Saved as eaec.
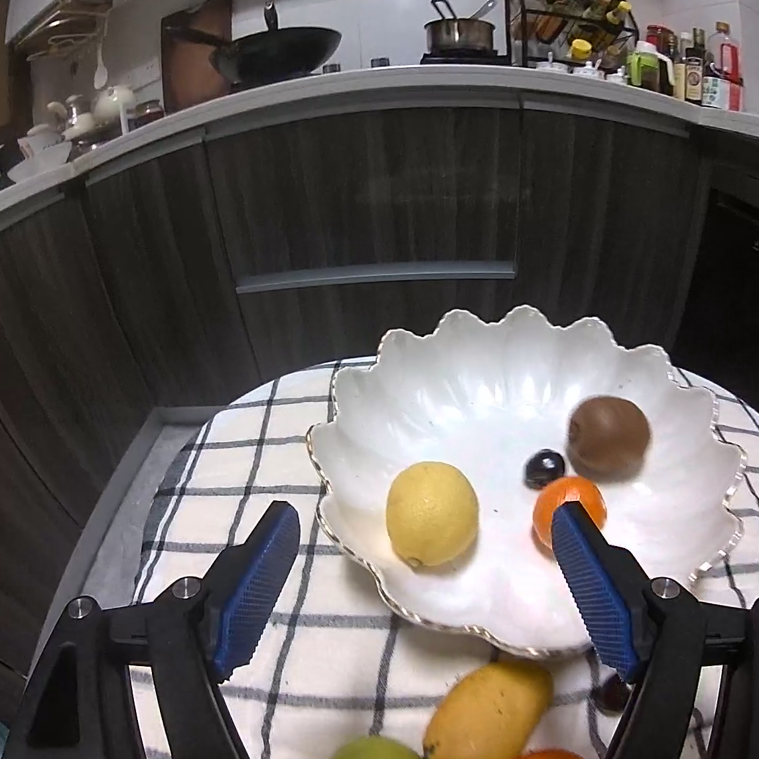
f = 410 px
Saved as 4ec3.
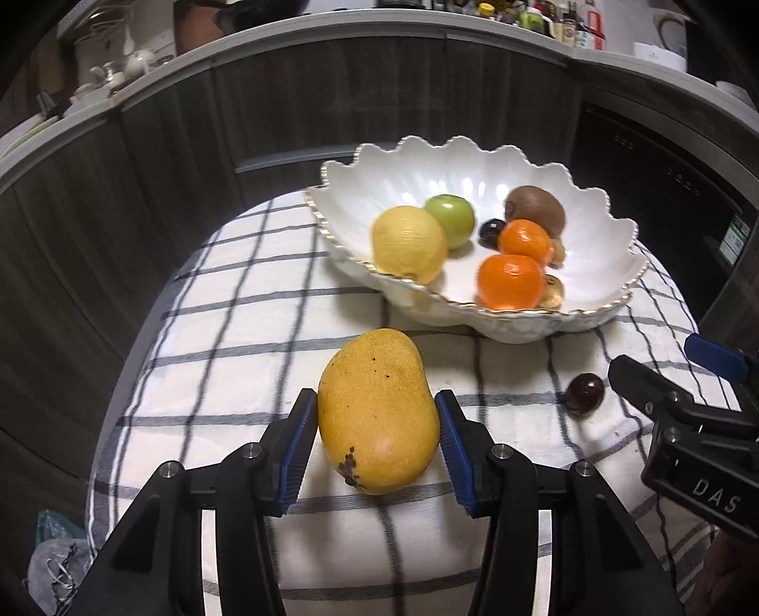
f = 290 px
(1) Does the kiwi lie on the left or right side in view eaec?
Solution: right
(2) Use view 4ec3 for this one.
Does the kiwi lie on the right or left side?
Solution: right
